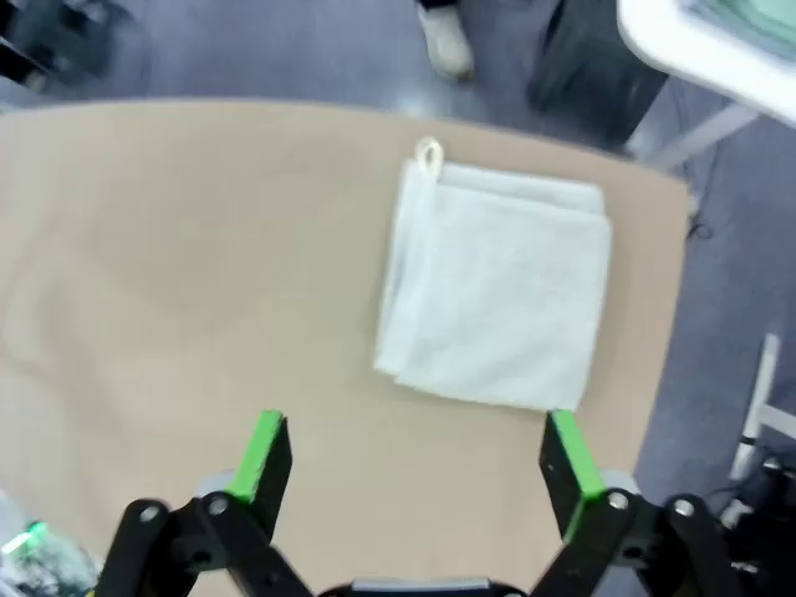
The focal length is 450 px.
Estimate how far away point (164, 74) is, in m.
1.354
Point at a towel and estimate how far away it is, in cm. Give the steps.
Pixel: (493, 297)
Edge pixels: (473, 400), (514, 172)
Span in the image = sqrt((514 - 473)^2 + (400 - 172)^2) = 232 px
True span ≈ 19.9 cm
Depth = focal length * true span / span in the image = 450 * 19.9 / 232 = 38.6 cm
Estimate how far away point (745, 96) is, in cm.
34.2
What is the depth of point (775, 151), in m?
1.116
